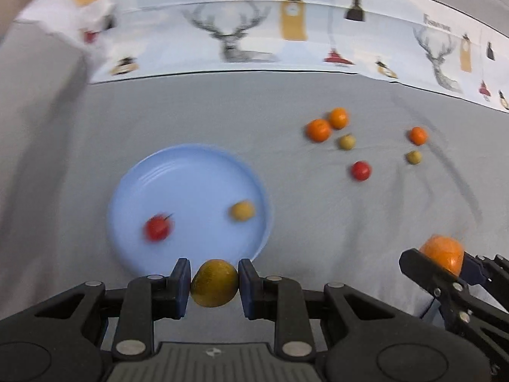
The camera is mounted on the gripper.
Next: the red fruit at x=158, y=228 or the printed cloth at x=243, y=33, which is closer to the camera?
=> red fruit
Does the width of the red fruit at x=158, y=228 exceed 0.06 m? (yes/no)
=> No.
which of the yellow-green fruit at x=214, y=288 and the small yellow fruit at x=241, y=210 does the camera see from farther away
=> small yellow fruit
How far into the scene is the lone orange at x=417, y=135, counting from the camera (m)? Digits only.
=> 0.430
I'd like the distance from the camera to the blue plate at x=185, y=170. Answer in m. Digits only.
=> 0.382
